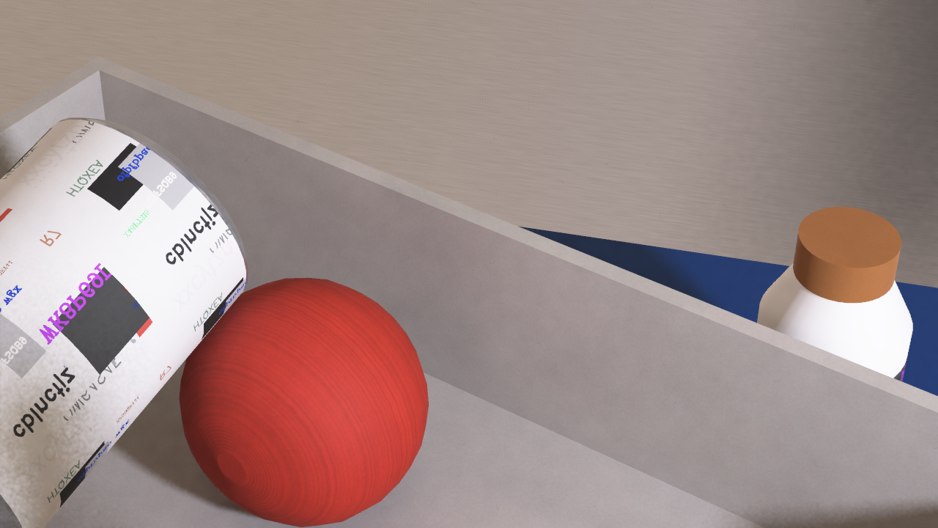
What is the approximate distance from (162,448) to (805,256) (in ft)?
0.72

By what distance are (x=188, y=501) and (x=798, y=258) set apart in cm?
20.6

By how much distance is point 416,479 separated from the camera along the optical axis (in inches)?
23.79

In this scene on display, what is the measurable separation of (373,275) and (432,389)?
44 millimetres

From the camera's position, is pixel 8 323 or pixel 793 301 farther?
pixel 793 301

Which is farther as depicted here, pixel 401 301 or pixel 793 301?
pixel 401 301

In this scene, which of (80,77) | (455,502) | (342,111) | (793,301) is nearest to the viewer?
(793,301)

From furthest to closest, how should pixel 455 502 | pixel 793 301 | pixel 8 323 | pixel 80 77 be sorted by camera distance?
pixel 80 77 → pixel 455 502 → pixel 793 301 → pixel 8 323

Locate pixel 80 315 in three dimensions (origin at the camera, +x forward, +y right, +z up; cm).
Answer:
(50.2, -10.4, -1.4)

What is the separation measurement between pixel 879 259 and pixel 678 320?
0.06 meters

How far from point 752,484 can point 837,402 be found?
0.05 m

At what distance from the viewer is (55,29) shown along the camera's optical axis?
2.08 m

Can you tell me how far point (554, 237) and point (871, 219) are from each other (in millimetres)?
179

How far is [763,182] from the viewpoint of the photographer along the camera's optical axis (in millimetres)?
1866

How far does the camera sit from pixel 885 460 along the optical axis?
0.55 metres

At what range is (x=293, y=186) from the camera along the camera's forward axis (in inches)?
24.97

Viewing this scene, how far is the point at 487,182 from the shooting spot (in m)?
1.86

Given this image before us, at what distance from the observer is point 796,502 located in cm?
57.6

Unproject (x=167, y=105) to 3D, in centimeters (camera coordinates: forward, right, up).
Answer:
(65.0, -10.5, 5.5)

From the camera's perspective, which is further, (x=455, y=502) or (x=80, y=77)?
(x=80, y=77)

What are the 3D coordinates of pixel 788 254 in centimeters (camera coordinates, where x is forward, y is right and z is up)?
(177.4, 30.2, 0.9)

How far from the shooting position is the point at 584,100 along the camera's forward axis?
1.98m

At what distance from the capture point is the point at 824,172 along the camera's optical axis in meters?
1.88
